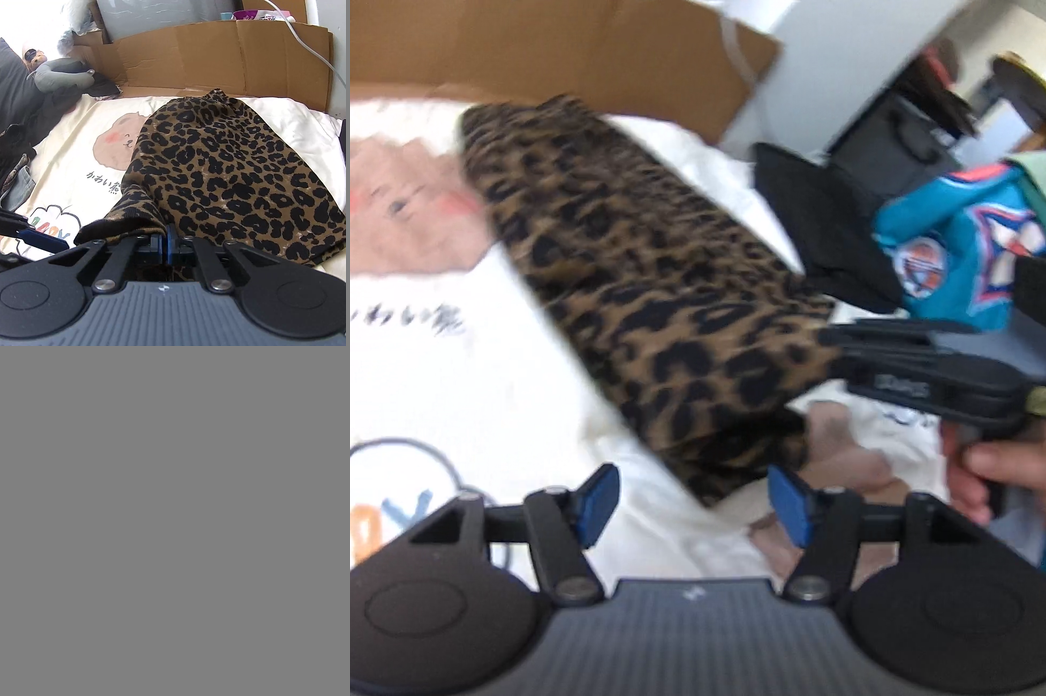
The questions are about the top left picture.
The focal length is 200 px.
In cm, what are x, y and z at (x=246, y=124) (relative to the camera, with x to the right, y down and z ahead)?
(13.8, -9.1, 34.3)

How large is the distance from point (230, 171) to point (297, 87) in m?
0.333

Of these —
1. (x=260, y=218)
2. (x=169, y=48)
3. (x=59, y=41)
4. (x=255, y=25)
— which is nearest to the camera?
(x=260, y=218)

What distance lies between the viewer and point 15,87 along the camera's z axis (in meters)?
0.576

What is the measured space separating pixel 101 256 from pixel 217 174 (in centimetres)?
20.8

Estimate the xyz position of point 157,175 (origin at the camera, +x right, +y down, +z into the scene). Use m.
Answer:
(-0.020, 0.003, 0.257)

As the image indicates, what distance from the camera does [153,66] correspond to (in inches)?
25.05

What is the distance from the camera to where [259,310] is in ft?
0.140

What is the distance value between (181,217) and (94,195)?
0.641 ft

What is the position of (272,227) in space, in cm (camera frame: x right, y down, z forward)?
(11.7, 6.2, 20.4)

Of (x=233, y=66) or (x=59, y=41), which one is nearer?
(x=233, y=66)

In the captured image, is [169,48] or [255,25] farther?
[169,48]

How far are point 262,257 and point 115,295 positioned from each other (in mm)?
60

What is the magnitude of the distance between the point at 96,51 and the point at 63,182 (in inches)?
25.24

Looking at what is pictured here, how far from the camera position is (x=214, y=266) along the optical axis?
66mm

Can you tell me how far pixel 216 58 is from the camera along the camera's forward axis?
0.472 meters

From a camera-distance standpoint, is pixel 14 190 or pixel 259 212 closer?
pixel 259 212

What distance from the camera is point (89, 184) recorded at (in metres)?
0.358

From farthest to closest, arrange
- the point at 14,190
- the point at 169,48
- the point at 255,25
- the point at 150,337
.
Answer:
the point at 169,48 → the point at 14,190 → the point at 255,25 → the point at 150,337

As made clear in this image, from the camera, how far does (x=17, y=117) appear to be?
23.77 inches

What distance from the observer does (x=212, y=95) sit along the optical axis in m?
0.406

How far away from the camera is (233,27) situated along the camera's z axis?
1.236 feet

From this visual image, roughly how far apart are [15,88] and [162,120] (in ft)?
2.388
